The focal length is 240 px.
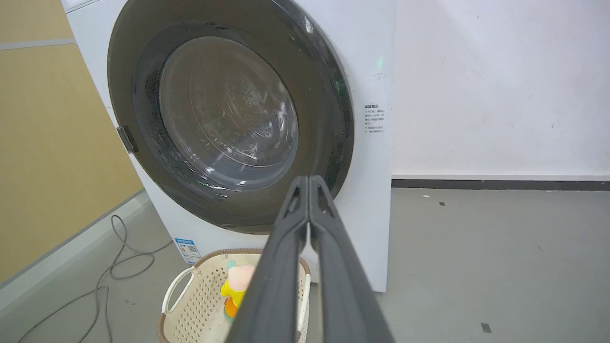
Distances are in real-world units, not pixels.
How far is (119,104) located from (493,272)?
990mm

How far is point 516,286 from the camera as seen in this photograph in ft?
1.860

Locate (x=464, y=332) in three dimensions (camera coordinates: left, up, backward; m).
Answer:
(-0.356, -0.363, -0.500)

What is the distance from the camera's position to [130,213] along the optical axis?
1.139 meters

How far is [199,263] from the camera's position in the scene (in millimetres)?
586

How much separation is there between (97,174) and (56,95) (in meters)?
0.339

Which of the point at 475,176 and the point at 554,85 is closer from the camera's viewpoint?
the point at 554,85

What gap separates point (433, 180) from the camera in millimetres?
937

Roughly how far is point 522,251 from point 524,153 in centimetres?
37.5

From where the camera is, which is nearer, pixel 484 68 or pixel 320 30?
pixel 320 30

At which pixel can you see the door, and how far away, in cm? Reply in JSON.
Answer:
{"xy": [143, 157], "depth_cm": 51.7}

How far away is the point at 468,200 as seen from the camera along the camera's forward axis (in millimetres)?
877

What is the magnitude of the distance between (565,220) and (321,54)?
97.4cm

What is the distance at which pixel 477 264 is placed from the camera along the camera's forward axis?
2.096ft

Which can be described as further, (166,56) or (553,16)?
(553,16)

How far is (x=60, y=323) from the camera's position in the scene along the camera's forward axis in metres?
0.649

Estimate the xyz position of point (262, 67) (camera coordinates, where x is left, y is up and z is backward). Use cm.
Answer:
(7.3, 17.8, -40.6)

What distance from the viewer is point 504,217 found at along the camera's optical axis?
775mm
